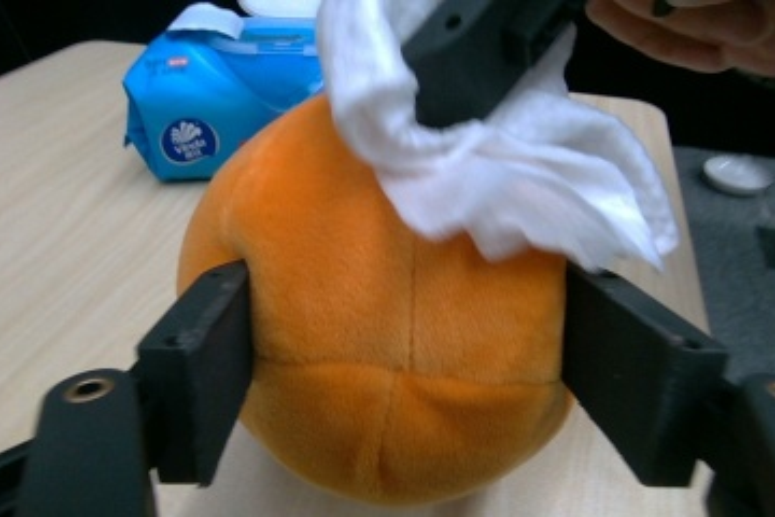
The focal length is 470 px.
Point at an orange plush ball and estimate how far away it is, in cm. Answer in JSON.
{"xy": [410, 399], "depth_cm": 8.3}
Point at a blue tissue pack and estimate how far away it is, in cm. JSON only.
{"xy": [214, 80], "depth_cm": 27.2}
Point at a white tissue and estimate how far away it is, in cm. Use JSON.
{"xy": [537, 177], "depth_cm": 8.6}
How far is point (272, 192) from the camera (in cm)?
8.6
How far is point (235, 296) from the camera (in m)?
0.080
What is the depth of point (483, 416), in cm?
8.4
